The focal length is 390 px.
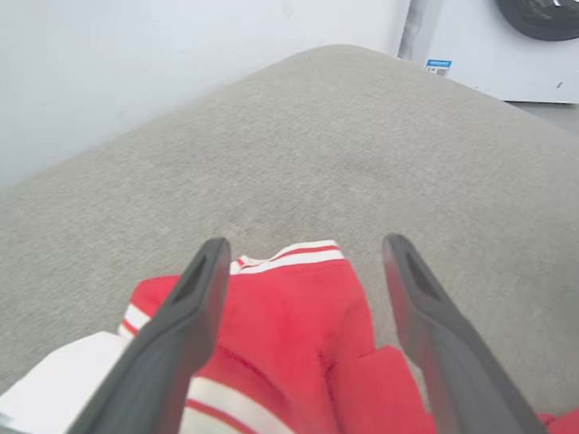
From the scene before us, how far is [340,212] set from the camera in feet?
1.031

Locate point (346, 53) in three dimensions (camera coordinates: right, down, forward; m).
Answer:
(0.083, -0.239, 0.565)

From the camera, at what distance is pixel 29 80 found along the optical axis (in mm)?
463

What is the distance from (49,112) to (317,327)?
48.1cm

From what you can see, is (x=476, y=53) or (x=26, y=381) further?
(x=476, y=53)

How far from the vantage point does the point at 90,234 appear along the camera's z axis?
0.964 ft

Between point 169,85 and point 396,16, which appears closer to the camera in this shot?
point 169,85

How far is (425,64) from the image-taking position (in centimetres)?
103.1

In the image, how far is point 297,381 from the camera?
158 millimetres

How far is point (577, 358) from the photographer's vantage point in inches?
9.61

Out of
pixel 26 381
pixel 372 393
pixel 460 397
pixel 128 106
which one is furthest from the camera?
pixel 128 106

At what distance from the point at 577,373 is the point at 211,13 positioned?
629 millimetres

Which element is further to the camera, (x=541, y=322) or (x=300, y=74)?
(x=300, y=74)

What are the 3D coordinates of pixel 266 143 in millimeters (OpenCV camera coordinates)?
(-21, -71, 378)

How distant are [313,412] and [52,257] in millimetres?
219

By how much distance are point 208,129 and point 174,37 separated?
258mm

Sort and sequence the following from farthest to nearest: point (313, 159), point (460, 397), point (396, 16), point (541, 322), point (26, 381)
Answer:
point (396, 16) > point (313, 159) > point (541, 322) > point (26, 381) > point (460, 397)

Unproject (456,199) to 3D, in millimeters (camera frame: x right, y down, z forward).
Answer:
(148, -15, 333)

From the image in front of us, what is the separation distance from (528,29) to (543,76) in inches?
8.15

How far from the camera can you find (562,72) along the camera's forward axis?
1093 mm

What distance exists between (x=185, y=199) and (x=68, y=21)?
30.6 centimetres

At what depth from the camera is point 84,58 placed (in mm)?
497

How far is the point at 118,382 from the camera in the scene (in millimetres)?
68
